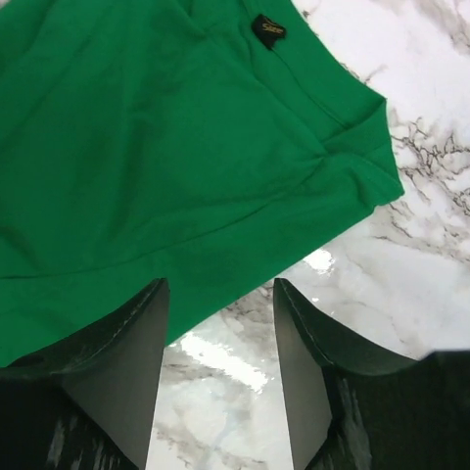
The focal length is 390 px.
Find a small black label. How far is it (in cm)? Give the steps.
Pixel: (266, 29)
Opposite edges: (256, 18), (277, 39)
Apparent span = √((277 − 256)² + (39 − 18)²) = 30 px
True span ≈ 1.6 cm
Distance = focal length × true span ÷ apparent span = 390 × 1.6 ÷ 30 = 20.8 cm
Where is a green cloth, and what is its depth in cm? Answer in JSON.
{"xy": [114, 146], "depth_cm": 21.6}
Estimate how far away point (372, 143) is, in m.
0.23
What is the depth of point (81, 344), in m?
0.09
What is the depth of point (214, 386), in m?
0.26
